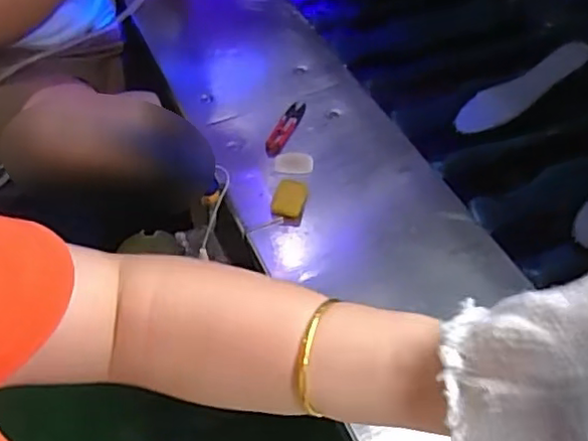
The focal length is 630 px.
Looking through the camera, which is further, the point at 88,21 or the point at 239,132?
the point at 88,21

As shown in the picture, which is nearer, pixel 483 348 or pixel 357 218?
pixel 483 348

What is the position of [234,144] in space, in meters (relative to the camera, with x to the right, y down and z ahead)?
(-0.076, -0.098, 0.815)

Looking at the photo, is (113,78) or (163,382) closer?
(163,382)

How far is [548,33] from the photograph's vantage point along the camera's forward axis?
3.412ft

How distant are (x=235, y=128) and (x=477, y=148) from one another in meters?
0.333

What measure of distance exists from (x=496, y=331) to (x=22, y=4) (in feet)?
2.532

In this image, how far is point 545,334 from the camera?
0.253 meters

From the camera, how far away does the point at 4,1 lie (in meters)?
0.802

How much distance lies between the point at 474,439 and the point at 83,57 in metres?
0.966

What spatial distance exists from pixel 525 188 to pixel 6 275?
63.4cm

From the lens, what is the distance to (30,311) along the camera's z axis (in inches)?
11.39

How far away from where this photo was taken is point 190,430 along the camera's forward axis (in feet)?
3.932

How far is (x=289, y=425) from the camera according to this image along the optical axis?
3.810 ft

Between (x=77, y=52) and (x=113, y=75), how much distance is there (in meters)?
0.071

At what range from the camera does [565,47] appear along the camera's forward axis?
872 mm

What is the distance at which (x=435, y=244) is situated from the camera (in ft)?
2.304

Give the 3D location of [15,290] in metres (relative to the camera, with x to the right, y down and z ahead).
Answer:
(-0.126, 0.032, 0.284)

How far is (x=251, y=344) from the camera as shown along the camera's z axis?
0.321 metres

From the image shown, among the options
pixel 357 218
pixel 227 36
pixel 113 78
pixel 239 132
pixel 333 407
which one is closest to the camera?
pixel 333 407

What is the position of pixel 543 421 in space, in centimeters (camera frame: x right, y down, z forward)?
(10.4, 8.4, 26.4)

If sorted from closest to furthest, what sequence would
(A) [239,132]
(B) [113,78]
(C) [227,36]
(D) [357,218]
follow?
1. (D) [357,218]
2. (A) [239,132]
3. (C) [227,36]
4. (B) [113,78]

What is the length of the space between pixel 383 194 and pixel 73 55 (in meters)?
0.613
